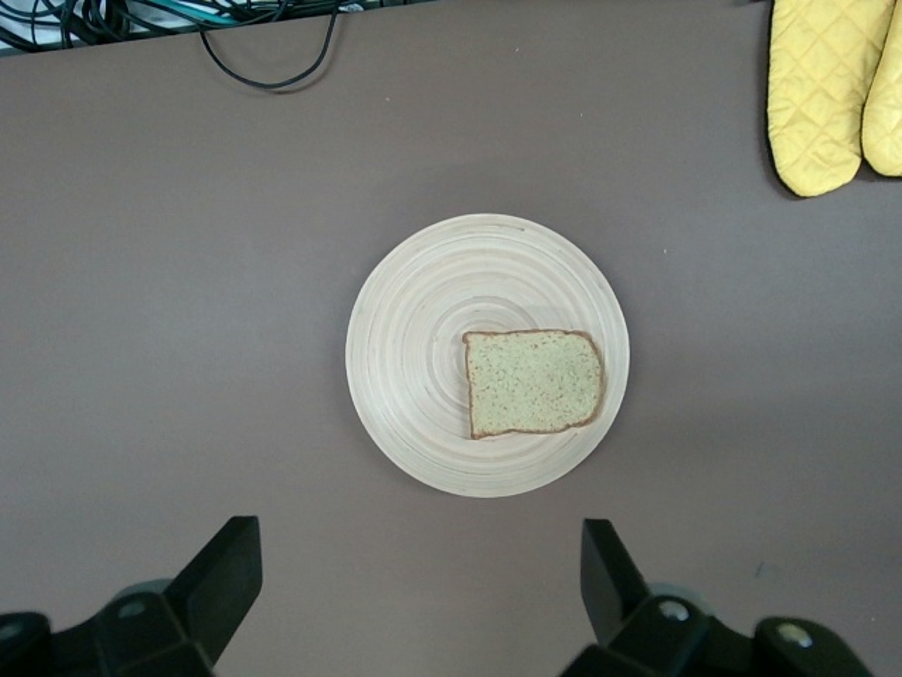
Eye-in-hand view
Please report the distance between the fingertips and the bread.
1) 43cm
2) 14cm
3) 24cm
1
